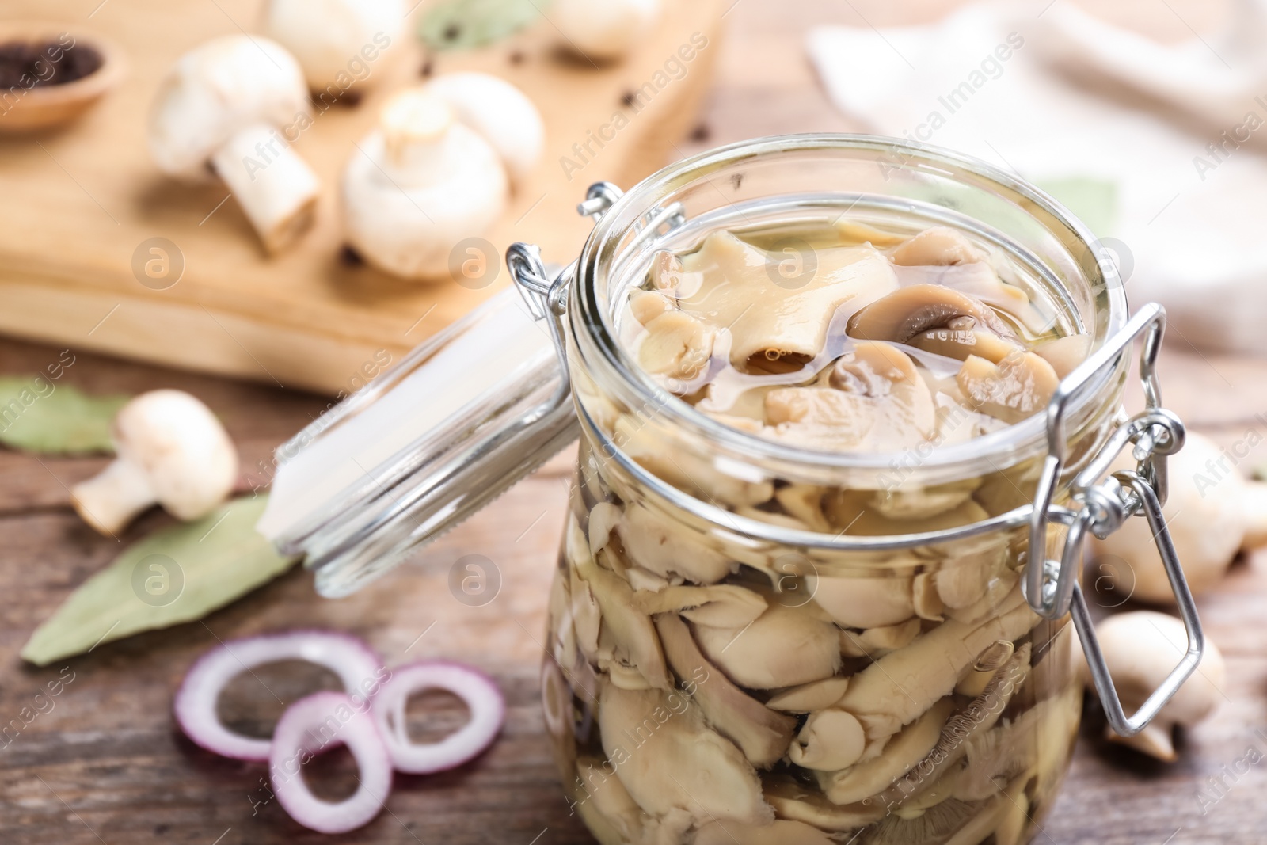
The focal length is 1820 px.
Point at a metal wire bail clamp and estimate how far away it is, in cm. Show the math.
Pixel: (1112, 512)
Endpoints: (1112, 725), (1131, 318)
Apparent size = √((1131 - 1112)² + (725 - 318)²) = 407 px
True size ≈ 6.2 cm
Depth = focal length · true size / apparent size = 1820 · 6.2 / 407 = 27.7 cm
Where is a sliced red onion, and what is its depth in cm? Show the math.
Pixel: (257, 654)
Endpoints: (176, 715), (369, 646)
Apparent size = √((369 - 176)² + (715 - 646)²) = 205 px
True size ≈ 4.1 cm
Depth = focal length · true size / apparent size = 1820 · 4.1 / 205 = 36.4 cm
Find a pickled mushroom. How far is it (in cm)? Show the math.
Pixel: (779, 302)
Endpoints: (678, 299), (896, 287)
Apparent size = √((896 - 678)² + (299 - 287)²) = 218 px
True size ≈ 3.5 cm
Depth = focal length · true size / apparent size = 1820 · 3.5 / 218 = 29.2 cm
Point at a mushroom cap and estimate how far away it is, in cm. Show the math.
Pixel: (421, 188)
Endpoints: (393, 272), (447, 107)
Apparent size = √((447 - 393)² + (272 - 107)²) = 174 px
True size ≈ 4.2 cm
Depth = focal length · true size / apparent size = 1820 · 4.2 / 174 = 43.9 cm
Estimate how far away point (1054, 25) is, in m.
0.55
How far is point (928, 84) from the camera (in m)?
0.55
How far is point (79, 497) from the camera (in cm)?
39.7
